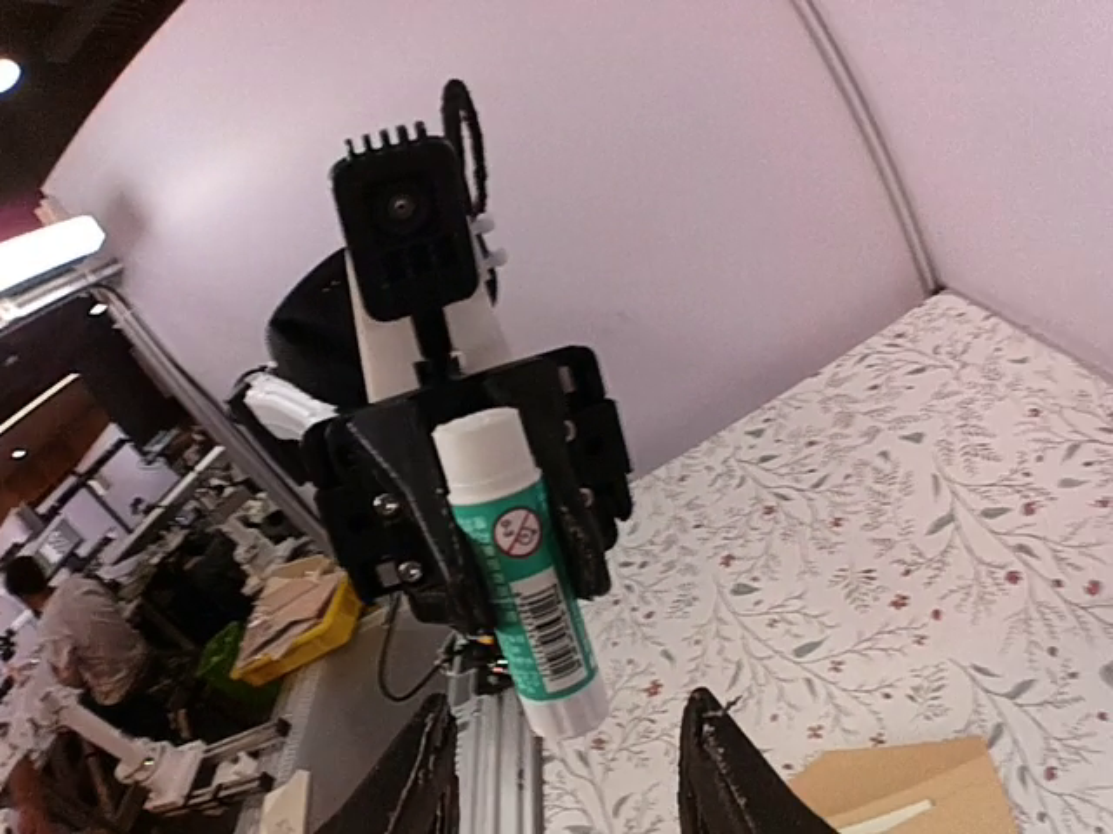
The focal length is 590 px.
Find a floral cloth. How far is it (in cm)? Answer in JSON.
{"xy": [875, 563], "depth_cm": 49.0}
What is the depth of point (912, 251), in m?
0.756
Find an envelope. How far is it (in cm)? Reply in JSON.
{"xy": [853, 786], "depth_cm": 33.5}
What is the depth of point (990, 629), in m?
0.363
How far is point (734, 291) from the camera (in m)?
0.781
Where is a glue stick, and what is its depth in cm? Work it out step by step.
Pixel: (496, 487)
Opposite edges: (487, 587), (561, 563)
Size in pixels = √((561 − 487)² + (587 − 563)²) = 78 px
True size ≈ 1.6 cm
Depth = focal length × true size / size in pixels = 590 × 1.6 / 78 = 12.1 cm
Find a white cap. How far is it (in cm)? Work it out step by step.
Pixel: (484, 452)
Opposite edges: (443, 470), (526, 443)
Size in pixels = √((526 − 443)² + (470 − 443)²) = 87 px
True size ≈ 1.7 cm
Depth = focal length × true size / size in pixels = 590 × 1.7 / 87 = 11.5 cm
